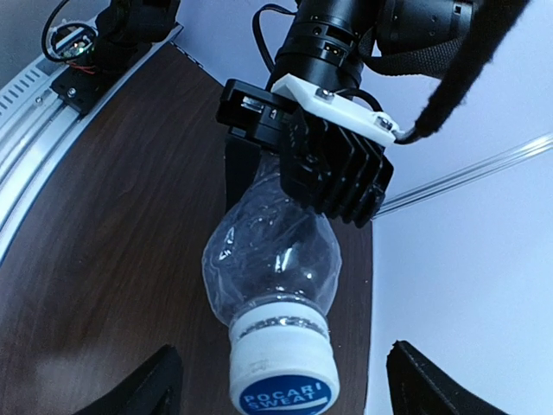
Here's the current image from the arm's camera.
How far away from the viewer does the spot at pixel (448, 30) sit? (Unit: mm)
130mm.
How far away from the viewer does the spot at pixel (137, 124) sit? (Unit: mm)
374mm.
How far away from the viewer does the spot at pixel (429, 347) sit? (Unit: mm)
547mm.
How far away from the viewer does the spot at pixel (290, 374) sit? (Unit: mm)
64mm.
